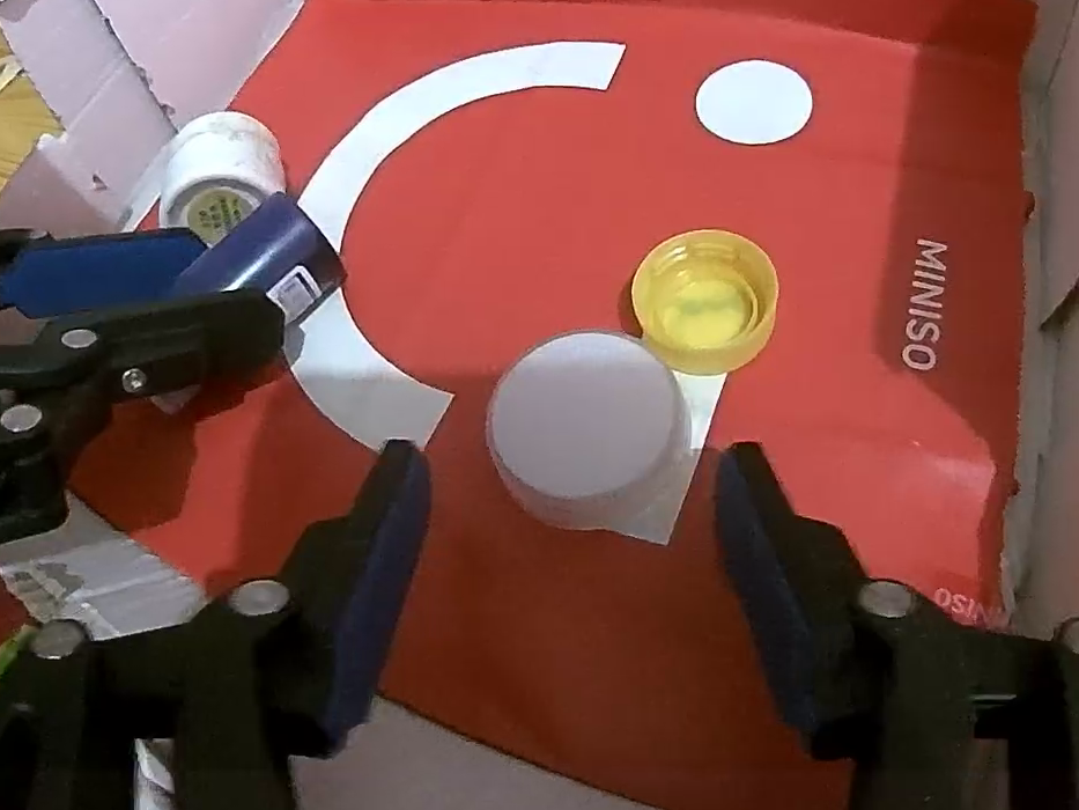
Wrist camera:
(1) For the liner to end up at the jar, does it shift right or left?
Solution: Left
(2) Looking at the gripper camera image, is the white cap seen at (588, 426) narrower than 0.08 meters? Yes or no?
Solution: Yes
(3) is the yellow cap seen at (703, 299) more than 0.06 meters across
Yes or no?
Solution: No
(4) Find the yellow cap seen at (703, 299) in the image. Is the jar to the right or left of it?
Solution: Left
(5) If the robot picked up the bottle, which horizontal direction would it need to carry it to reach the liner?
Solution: Right
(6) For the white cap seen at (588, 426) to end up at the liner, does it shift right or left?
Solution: Right
